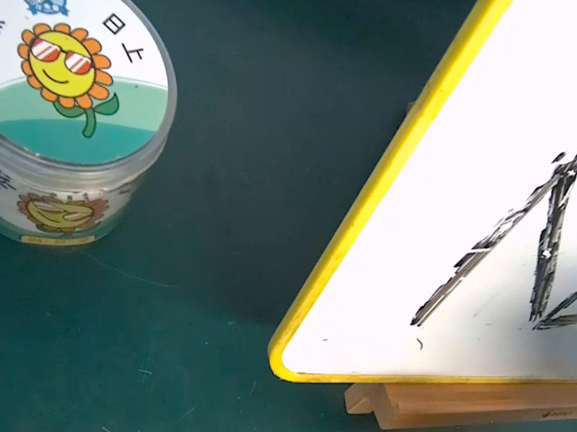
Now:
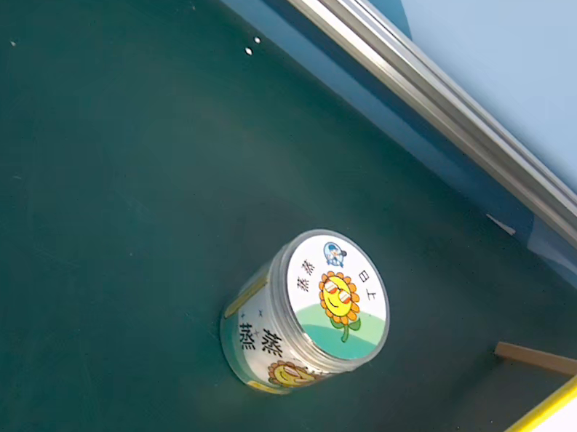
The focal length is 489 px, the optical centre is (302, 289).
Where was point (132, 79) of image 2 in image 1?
out of view
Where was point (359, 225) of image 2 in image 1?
out of view
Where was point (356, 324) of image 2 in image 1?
[110, 103]
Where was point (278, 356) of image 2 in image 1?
[12, 189]
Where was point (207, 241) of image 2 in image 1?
out of view
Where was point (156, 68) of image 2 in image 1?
out of view
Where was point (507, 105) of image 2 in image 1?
out of view
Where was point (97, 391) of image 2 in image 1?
out of view
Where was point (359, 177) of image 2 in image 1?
out of view
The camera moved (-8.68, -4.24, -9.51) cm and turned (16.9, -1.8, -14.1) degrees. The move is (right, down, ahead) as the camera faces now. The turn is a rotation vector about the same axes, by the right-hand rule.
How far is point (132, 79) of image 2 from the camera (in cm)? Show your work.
In image 1: out of view, so can't triangulate
Depth ≈ 36.3 cm
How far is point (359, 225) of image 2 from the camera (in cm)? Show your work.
In image 1: out of view, so can't triangulate
Depth ≈ 45.2 cm
